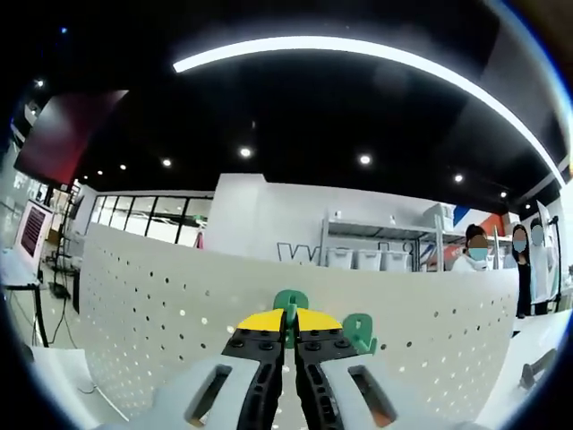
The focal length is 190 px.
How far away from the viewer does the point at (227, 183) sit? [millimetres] 2800
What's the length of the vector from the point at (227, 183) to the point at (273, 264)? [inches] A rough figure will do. 114
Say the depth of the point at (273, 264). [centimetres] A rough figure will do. 15
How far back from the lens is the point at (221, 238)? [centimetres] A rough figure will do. 249
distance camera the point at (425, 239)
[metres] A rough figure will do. 2.25
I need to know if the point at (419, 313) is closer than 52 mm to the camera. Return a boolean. False
